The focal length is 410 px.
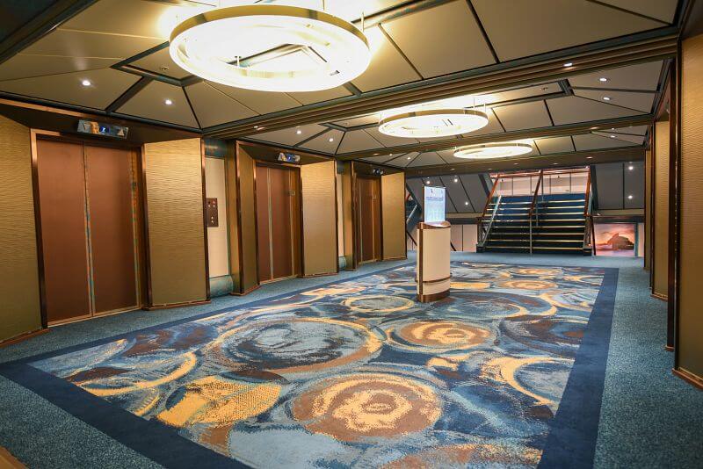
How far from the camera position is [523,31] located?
12.3ft

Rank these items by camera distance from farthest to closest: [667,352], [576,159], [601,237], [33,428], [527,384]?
[601,237] → [576,159] → [667,352] → [527,384] → [33,428]

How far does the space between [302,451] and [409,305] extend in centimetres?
398

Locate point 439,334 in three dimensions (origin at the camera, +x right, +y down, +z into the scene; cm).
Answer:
(101, 114, 468)

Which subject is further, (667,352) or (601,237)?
(601,237)

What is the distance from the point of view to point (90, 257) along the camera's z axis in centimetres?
605

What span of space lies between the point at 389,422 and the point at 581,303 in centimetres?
460

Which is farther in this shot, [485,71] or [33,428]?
[485,71]

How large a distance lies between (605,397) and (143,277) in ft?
20.6

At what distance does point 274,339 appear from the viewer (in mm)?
4621

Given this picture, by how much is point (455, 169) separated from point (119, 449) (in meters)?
11.8

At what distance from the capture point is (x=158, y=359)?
161 inches

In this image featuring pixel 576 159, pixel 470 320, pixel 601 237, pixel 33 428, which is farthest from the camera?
pixel 601 237

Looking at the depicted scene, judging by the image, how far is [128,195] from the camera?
642 centimetres

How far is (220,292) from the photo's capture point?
7.49m

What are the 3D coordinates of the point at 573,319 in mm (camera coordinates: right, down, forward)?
(2797, 1069, 5168)

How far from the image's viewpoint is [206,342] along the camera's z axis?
15.1ft

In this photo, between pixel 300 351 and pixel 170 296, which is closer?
pixel 300 351

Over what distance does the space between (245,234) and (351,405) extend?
530 cm

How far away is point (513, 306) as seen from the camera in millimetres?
5980

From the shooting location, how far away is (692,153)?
3303mm

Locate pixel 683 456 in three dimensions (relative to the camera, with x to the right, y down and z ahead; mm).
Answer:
(1824, 1220, 2254)

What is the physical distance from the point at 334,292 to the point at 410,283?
165cm
